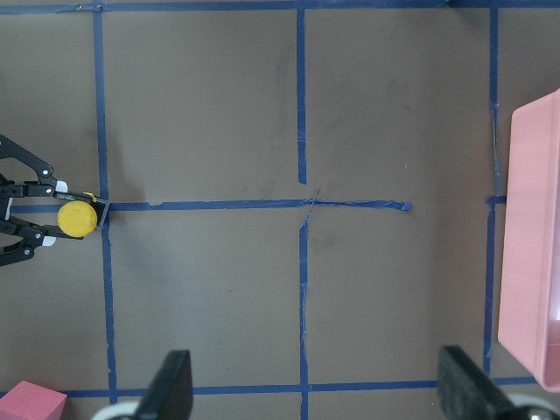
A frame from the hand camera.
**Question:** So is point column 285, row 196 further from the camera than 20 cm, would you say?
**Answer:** yes

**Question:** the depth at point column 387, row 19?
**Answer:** 48.2 cm

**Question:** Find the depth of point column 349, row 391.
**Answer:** 51.8 cm

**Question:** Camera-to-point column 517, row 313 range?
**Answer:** 46.8 cm

